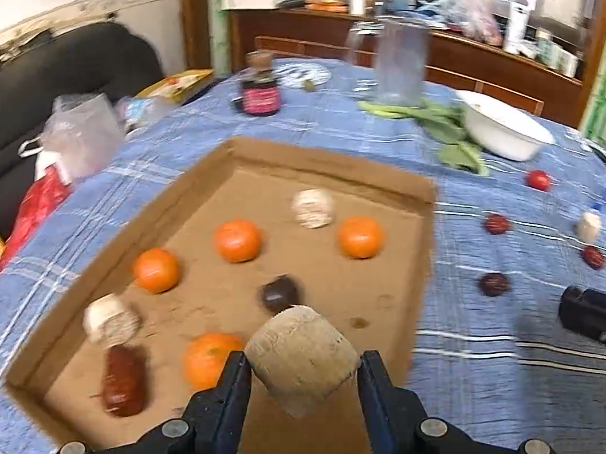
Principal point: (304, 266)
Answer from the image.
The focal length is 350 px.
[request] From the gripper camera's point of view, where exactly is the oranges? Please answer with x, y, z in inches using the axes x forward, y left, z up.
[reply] 9.6, 1.8, 0.7
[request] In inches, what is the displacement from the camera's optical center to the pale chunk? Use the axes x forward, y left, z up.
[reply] 4.1, 0.0, -1.1
